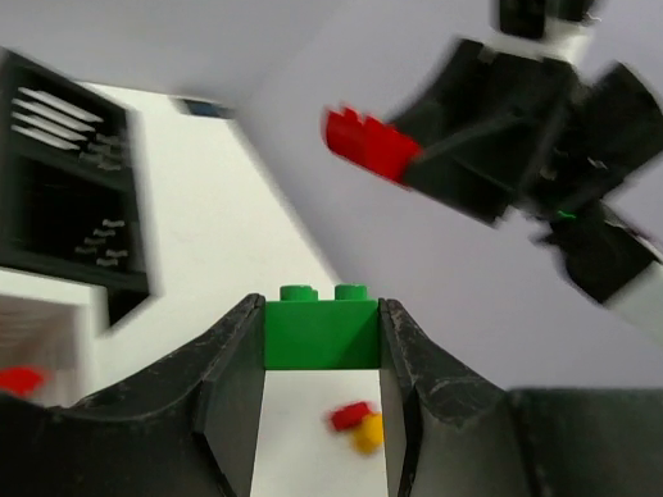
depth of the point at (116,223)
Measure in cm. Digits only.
38.1
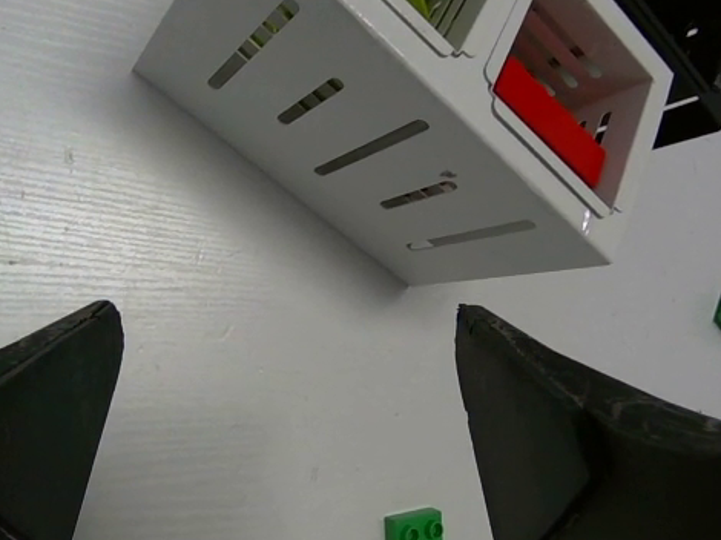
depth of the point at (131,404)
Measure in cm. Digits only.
25.7
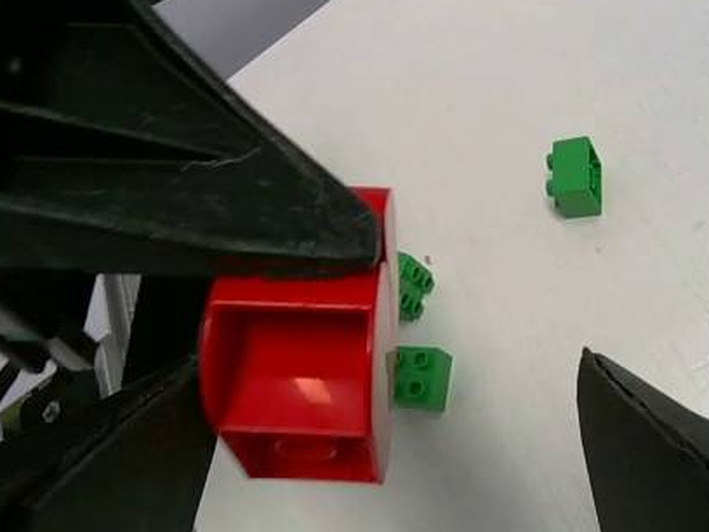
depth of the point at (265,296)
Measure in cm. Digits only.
13.2
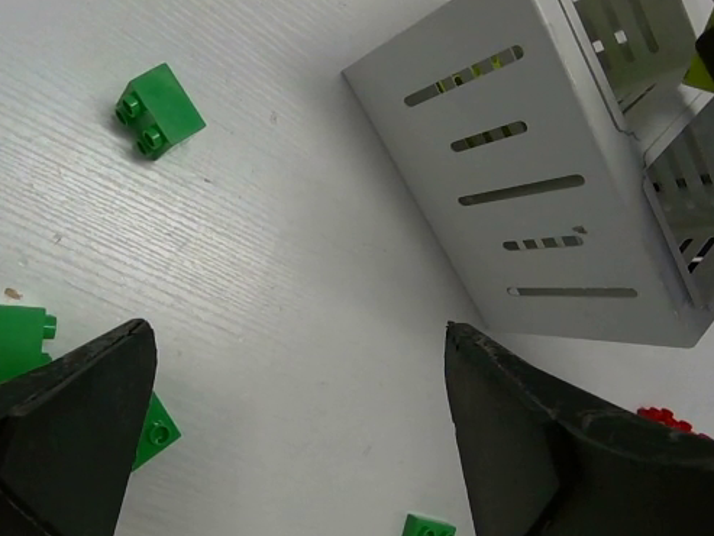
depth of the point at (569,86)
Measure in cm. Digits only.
23.3
